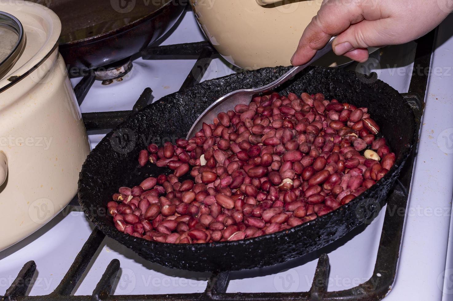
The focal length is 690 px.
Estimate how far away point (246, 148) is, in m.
0.494
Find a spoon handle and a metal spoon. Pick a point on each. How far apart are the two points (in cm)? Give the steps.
Spoon handle: at (296, 69), depth: about 49.3 cm
Metal spoon: at (248, 93), depth: about 52.8 cm
Offset across the image: about 3.6 cm
Depth offset = 52.8 - 49.3 = 3.5 cm
Distance = sqrt(offset across the image^2 + depth offset^2) = sqrt(3.6^2 + 3.5^2) = 5.0 cm
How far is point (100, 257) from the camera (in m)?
0.483
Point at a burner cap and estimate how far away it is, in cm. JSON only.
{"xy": [113, 70], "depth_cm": 62.7}
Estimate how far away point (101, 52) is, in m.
0.553
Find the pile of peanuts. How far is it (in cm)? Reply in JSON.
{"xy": [256, 172], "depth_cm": 46.6}
